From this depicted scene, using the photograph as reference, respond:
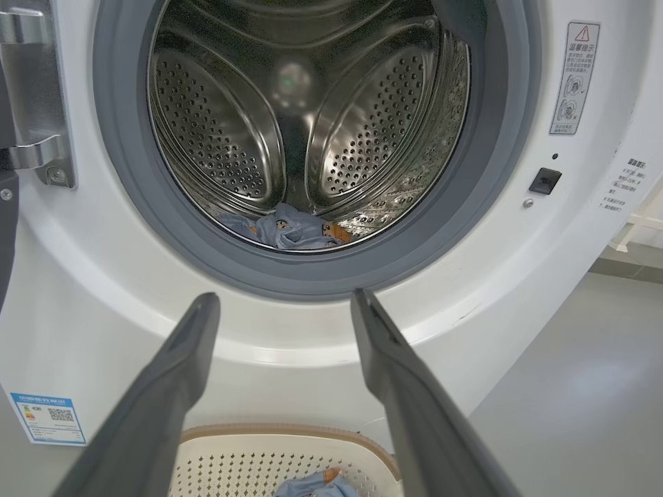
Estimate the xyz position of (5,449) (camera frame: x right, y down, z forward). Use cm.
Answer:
(-41.4, 25.9, 37.5)

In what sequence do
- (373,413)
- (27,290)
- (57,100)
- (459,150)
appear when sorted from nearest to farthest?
(57,100) < (27,290) < (459,150) < (373,413)

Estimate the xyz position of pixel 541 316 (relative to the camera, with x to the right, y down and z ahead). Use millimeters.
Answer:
(223, 73, 384)

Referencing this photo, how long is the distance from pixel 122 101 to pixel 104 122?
2.1 centimetres

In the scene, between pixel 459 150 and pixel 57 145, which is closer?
pixel 57 145

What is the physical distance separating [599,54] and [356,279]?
26.0 cm

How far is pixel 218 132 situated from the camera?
55.3 cm

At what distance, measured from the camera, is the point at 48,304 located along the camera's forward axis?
0.274m

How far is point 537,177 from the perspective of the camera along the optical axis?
1.003 ft

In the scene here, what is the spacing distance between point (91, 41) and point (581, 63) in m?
0.342

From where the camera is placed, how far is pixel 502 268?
35.1 centimetres

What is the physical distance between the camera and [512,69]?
0.249 meters

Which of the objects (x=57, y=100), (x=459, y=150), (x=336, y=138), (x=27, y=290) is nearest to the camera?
(x=57, y=100)

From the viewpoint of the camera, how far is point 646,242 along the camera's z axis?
1486 mm

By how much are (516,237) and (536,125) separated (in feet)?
0.343

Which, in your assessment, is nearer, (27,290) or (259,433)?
(27,290)

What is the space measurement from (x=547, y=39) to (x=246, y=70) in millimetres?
402

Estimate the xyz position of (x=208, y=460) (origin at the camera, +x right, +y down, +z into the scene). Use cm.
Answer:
(-14.2, 24.7, 38.2)

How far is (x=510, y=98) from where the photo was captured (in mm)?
262

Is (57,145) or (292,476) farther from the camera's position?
(292,476)

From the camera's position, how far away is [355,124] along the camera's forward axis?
0.584 metres

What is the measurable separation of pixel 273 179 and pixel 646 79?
483mm

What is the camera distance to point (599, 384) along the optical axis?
0.830 metres
